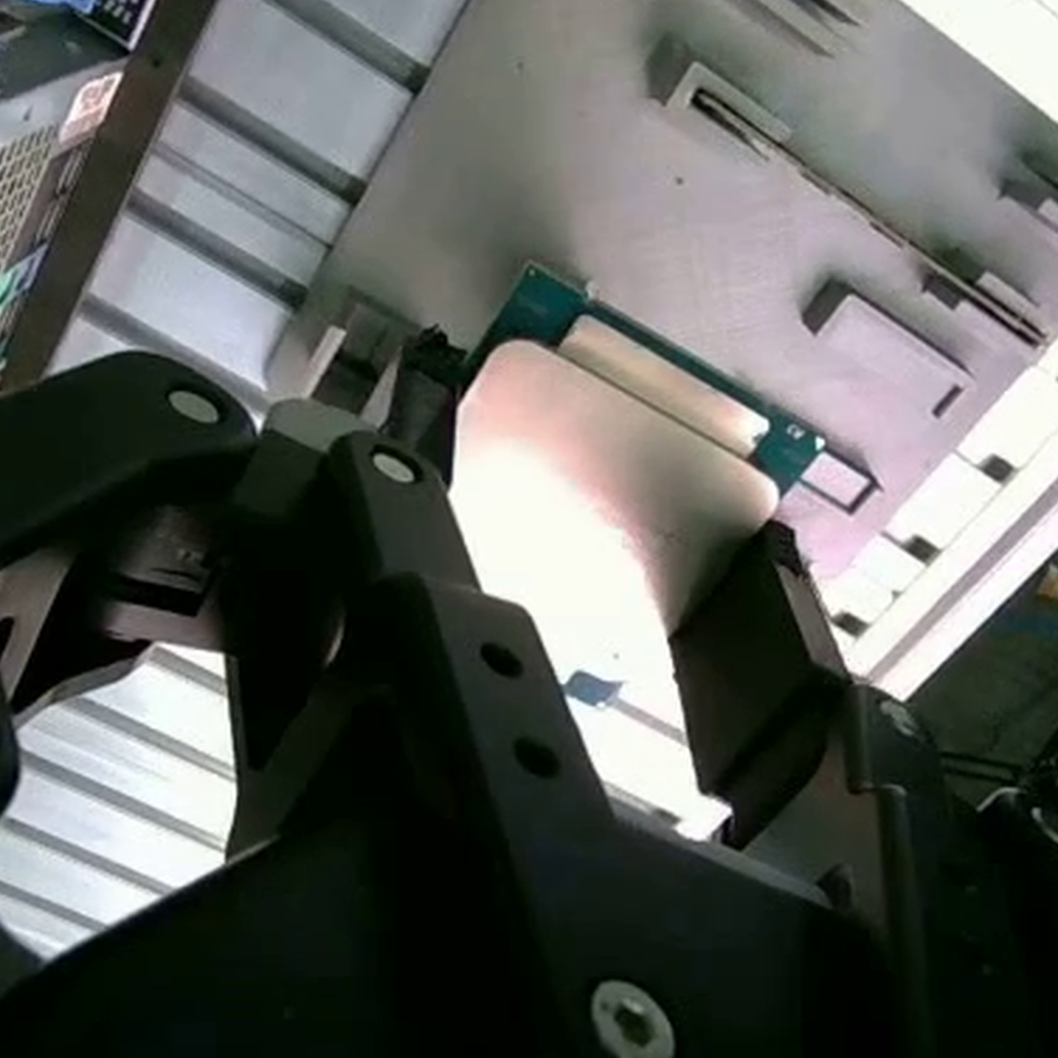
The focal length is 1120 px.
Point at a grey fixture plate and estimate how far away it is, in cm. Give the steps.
Position in the image: (538, 150)
Edges: (428, 83), (993, 398)
Size in pixels = √((993 - 428)² + (398 - 83)²) = 647 px
Real size ≈ 21.2 cm
Distance = focal length × real size / size in pixels = 1120 × 21.2 / 647 = 36.7 cm
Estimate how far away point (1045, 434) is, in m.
0.391
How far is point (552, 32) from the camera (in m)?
0.322
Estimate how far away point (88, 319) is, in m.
0.372
